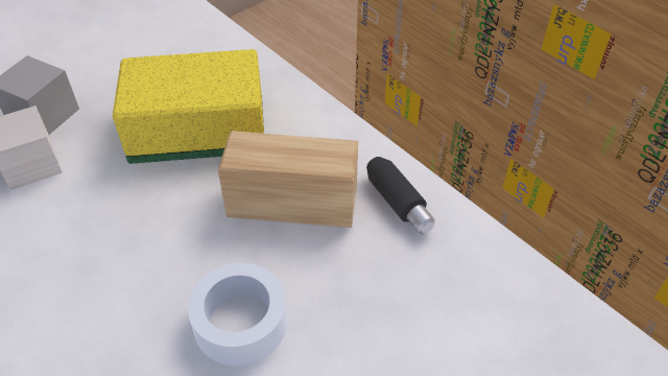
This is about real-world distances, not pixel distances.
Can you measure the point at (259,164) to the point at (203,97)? 6.6 cm.
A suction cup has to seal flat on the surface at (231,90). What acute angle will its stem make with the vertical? 0 degrees.
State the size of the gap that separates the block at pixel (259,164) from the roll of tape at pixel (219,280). 4.2 cm.
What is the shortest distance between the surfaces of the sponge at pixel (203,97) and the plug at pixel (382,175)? 6.6 cm.
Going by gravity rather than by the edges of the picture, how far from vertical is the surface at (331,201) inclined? 0 degrees.
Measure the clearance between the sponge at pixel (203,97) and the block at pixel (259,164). 1.9 cm.
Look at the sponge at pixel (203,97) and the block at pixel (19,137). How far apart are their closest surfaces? 3.9 cm.
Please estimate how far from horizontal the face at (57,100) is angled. 90 degrees.
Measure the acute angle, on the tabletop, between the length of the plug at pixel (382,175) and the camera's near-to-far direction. 30 degrees.
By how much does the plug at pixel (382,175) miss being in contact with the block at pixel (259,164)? 0.7 cm.
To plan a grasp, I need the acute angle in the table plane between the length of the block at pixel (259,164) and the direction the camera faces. 84 degrees.
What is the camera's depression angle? 48 degrees.
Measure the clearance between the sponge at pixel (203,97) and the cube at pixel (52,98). 3.6 cm.
